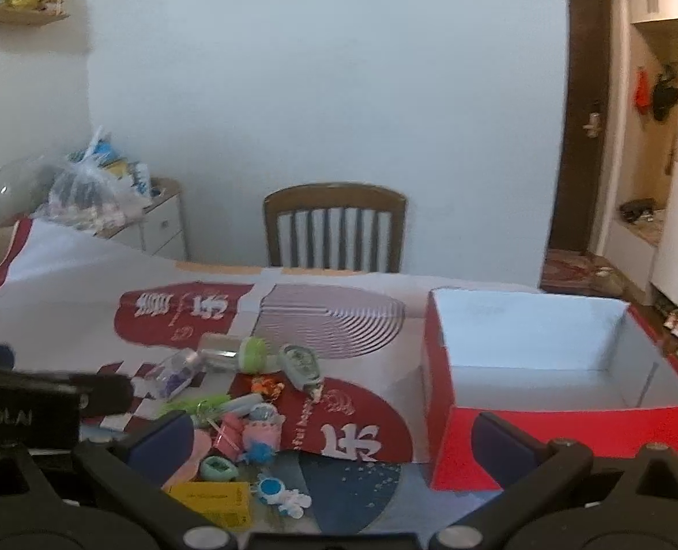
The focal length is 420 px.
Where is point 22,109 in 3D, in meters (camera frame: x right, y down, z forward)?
(-0.916, -0.513, 0.939)

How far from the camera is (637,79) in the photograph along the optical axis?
2254 millimetres

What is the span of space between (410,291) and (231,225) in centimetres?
90.6

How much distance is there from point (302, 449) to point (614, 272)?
114.74 inches

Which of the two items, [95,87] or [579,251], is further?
[579,251]

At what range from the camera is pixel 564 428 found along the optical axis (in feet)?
0.99

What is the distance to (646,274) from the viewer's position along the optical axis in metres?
2.27

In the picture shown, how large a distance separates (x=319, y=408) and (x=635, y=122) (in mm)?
3134

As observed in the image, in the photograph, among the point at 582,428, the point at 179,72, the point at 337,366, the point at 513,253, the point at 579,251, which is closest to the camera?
the point at 582,428

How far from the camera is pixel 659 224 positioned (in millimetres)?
2215

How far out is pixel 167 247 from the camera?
4.365 ft

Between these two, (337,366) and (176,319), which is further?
(176,319)

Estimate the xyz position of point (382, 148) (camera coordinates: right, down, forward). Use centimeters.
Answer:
(13.8, -40.3, 132.6)

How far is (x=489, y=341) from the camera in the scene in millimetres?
513

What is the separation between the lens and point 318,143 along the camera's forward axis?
4.369 ft

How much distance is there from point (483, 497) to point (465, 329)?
0.713 ft

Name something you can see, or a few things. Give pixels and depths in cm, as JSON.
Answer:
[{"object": "red box", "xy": [563, 383], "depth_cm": 48.8}]

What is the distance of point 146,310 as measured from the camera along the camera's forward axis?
2.150 feet
